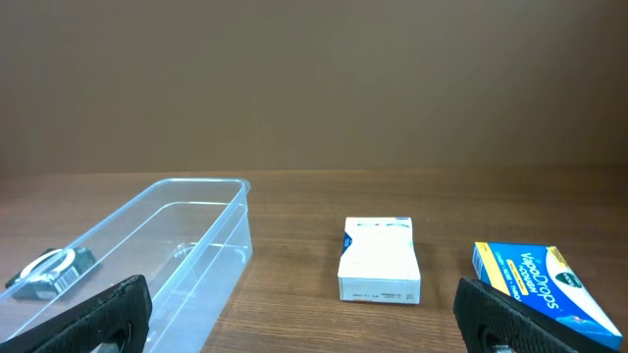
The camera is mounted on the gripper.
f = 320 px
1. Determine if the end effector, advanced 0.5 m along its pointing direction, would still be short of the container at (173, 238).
No
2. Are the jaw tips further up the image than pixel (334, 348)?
Yes
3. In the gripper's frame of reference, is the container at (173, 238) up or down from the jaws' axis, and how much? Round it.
Down 18 cm
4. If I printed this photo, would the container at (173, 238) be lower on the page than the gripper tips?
No
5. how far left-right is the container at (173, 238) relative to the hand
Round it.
Left 19 cm
